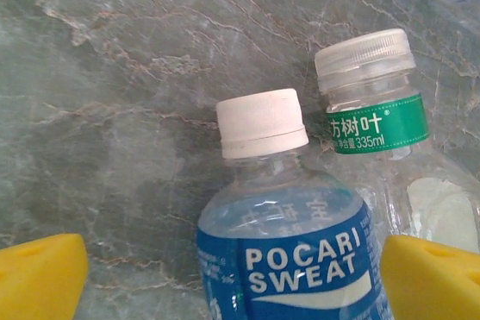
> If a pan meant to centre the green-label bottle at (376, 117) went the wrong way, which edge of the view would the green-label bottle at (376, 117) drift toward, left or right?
Right.
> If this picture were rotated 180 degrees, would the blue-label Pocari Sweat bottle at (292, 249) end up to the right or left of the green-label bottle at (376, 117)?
Right.
